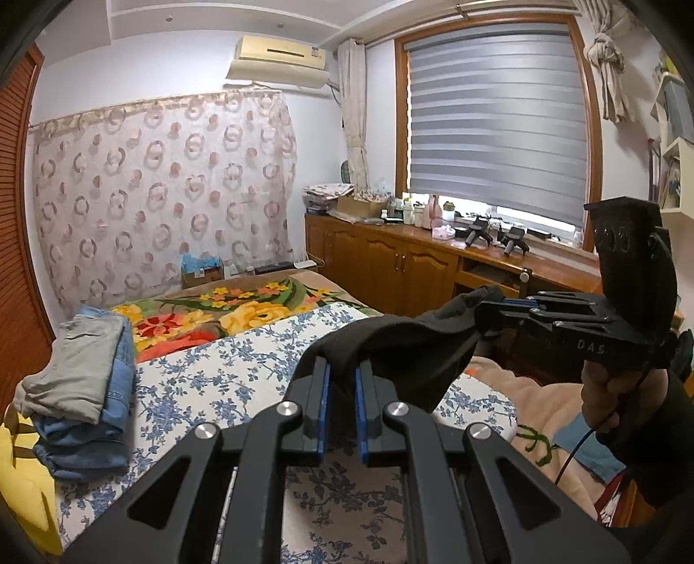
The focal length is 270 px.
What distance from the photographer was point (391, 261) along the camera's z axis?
167.6 centimetres

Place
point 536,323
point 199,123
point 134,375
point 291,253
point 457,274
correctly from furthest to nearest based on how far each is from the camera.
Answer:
point 291,253 > point 199,123 > point 457,274 > point 134,375 > point 536,323

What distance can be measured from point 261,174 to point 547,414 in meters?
2.274

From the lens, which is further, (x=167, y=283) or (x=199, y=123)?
(x=167, y=283)

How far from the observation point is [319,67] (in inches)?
66.46

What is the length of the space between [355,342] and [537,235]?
1.586 m

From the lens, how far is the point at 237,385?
1.229 ft

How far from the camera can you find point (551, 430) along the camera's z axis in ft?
1.499

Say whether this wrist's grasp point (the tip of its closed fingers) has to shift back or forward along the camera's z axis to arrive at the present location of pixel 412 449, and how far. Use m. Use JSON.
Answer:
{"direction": "back", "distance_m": 0.070}

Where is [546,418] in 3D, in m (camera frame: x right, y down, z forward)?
(0.533, 0.346, 0.492)

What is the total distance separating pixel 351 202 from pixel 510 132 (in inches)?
49.37

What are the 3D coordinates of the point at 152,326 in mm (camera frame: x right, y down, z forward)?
(-873, 172, 968)

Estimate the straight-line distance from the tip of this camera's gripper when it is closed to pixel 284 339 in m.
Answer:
0.392

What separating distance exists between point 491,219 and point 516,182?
30.4 centimetres

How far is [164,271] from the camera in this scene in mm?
1719

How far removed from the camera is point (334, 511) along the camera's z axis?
204 millimetres

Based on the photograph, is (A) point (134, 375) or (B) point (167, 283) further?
(B) point (167, 283)

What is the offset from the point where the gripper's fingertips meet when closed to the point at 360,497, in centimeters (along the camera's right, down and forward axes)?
(1.7, 19.0, 9.1)

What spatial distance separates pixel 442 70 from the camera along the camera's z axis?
54.01 inches

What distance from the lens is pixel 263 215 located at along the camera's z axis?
6.824 ft

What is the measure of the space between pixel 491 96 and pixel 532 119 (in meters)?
0.328

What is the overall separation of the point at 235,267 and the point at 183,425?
1.943 m

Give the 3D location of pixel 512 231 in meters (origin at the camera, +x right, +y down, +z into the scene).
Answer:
(0.902, -0.306, 1.217)

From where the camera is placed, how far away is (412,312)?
1644mm

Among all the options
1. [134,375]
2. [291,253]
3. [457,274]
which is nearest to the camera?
[134,375]

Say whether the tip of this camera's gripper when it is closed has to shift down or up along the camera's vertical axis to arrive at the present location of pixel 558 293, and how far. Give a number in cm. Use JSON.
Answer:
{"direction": "up", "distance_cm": 3.0}

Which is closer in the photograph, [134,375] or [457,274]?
[134,375]
